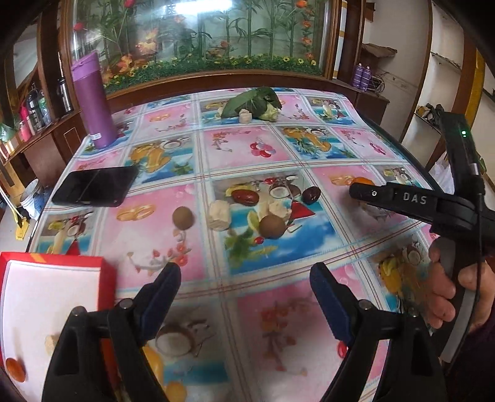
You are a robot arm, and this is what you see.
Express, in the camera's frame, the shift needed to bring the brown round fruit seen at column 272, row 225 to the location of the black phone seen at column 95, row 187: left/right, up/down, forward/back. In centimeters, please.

25.1cm to the left, then 5.0cm up, then 3.7cm forward

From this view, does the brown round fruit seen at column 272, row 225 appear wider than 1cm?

Yes

